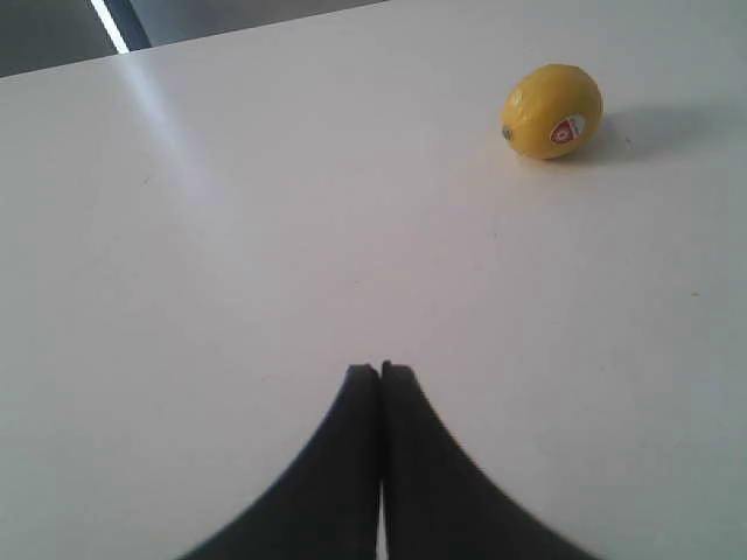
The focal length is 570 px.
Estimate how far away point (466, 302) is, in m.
0.301
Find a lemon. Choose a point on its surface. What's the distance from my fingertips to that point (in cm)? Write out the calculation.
Where the fingertips would meet: pixel (379, 407), depth ≈ 12.0 cm
Lemon: pixel (551, 111), depth ≈ 34.4 cm
Ahead = object depth − fingertip depth = 34.4 − 12.0 = 22.4 cm
Right of the fingertips ≈ 10.5 cm
Down from the fingertips ≈ -11.7 cm
Distance = √(ahead² + right² + down²) = √(22.4² + 10.5² + (-11.7)²) = 27.4 cm
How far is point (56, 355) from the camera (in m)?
0.326
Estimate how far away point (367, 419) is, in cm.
9.2
